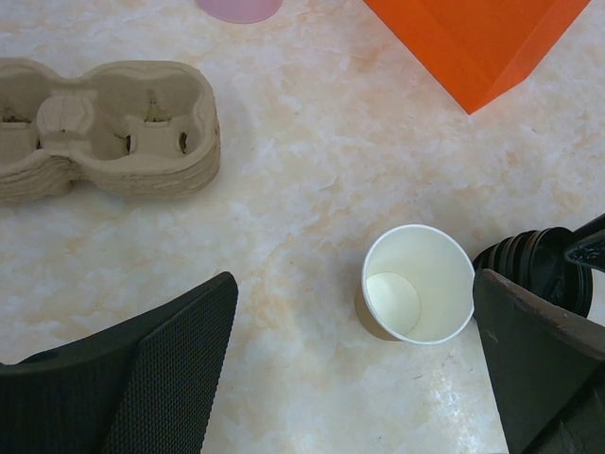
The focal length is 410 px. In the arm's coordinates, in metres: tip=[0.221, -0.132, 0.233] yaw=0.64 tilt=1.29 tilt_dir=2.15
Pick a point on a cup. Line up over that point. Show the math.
Cup: at (413, 303)
Spot straight below the gripper: (305, 354)
Error right in the image ≈ 0.098 m
Error up in the image ≈ 0.048 m
Image right, in the arm's axes = (cos(yaw), sin(yaw)) = (cos(0.64), sin(0.64)) = (0.802, 0.597)
Image up, in the arm's axes = (-sin(yaw), cos(yaw)) = (-0.597, 0.802)
Move = error right · image right + error up · image up = 0.098 · (0.802, 0.597) + 0.048 · (-0.597, 0.802) = (0.050, 0.097) m
New position = tip + move = (0.221, -0.132) + (0.050, 0.097) = (0.271, -0.035) m
Distance to move = √(0.050² + 0.097²) = 0.109 m
Lined up before moving (within 0.02 m)? 0.109 ≥ 0.02, so no
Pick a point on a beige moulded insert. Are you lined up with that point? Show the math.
Beige moulded insert: at (115, 128)
Spot straight below the gripper: (305, 354)
Error right in the image ≈ -0.168 m
Error up in the image ≈ 0.168 m
Image right, in the arm's axes = (cos(yaw), sin(yaw)) = (cos(0.64), sin(0.64)) = (0.802, 0.597)
Image up, in the arm's axes = (-sin(yaw), cos(yaw)) = (-0.597, 0.802)
Move = error right · image right + error up · image up = -0.168 · (0.802, 0.597) + 0.168 · (-0.597, 0.802) = (-0.235, 0.034) m
New position = tip + move = (0.221, -0.132) + (-0.235, 0.034) = (-0.014, -0.098) m
Distance to move = √((-0.235)² + 0.034²) = 0.237 m
Lined up (within 0.02 m)? 0.237 ≥ 0.02, so no
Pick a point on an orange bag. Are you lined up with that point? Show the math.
Orange bag: at (479, 42)
Spot straight below the gripper: (305, 354)
Error right in the image ≈ 0.158 m
Error up in the image ≈ 0.303 m
Image right, in the arm's axes = (cos(yaw), sin(yaw)) = (cos(0.64), sin(0.64)) = (0.802, 0.597)
Image up, in the arm's axes = (-sin(yaw), cos(yaw)) = (-0.597, 0.802)
Move = error right · image right + error up · image up = 0.158 · (0.802, 0.597) + 0.303 · (-0.597, 0.802) = (-0.054, 0.337) m
New position = tip + move = (0.221, -0.132) + (-0.054, 0.337) = (0.167, 0.205) m
Distance to move = √((-0.054)² + 0.337²) = 0.341 m
Lined up (within 0.02 m)? 0.341 ≥ 0.02, so no
